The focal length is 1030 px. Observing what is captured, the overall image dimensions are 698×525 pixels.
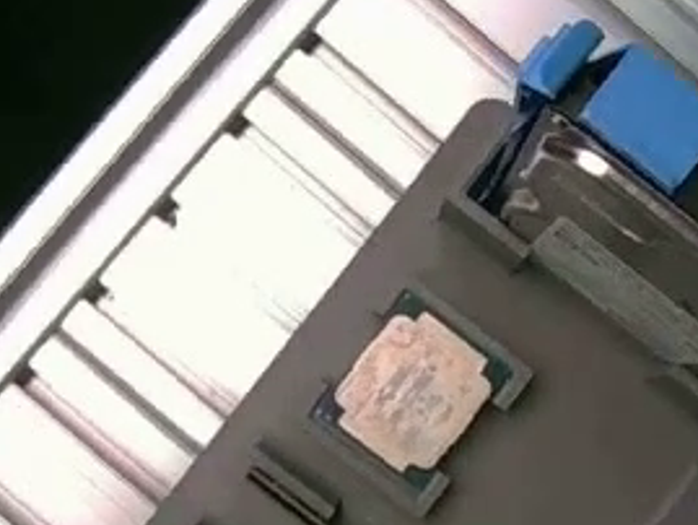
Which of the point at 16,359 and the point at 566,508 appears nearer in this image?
the point at 566,508

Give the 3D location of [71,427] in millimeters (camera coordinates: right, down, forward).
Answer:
(-101, 60, 375)

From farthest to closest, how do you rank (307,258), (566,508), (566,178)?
(307,258), (566,508), (566,178)

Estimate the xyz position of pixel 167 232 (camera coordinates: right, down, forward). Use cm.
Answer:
(-6.5, -1.0, 37.9)

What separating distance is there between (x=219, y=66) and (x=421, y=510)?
6.95 inches

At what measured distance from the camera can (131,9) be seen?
123.6 centimetres

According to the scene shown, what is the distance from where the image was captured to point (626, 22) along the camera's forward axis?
381 mm

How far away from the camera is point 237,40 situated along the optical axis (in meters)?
0.388

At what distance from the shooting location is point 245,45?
1.271 ft

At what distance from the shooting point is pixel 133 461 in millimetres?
371

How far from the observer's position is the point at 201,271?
37.8 centimetres

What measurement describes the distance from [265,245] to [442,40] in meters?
0.098

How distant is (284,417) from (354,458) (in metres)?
0.031

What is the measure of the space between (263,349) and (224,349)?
0.014 metres

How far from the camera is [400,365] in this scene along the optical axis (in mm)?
348

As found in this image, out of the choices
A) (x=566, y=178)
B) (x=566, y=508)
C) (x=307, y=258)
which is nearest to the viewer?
(x=566, y=178)

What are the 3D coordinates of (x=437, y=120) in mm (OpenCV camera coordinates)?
(32, -51, 378)

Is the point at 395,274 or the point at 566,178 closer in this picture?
the point at 566,178

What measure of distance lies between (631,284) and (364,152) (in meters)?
0.132

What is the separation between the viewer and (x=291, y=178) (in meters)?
0.382

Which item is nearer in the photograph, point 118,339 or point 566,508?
point 566,508

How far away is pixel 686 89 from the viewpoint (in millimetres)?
215

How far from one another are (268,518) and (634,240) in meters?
0.178
